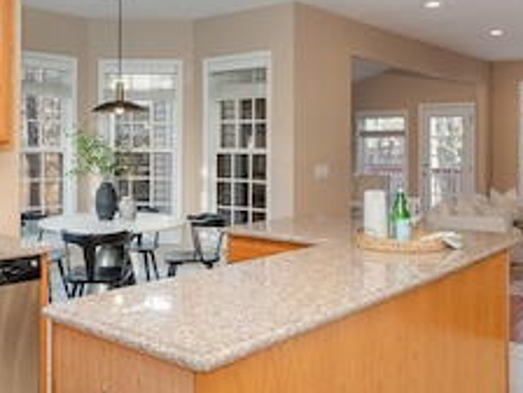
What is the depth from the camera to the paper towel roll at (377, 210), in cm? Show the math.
Edge pixels: (375, 188), (375, 238)
Physical size across the view: about 22.8 cm
Apparent size = 238 - 188 = 50 px
Focal length: about 630 px
Depth = focal length * physical size / apparent size = 630 * 22.8 / 50 = 287.3 cm
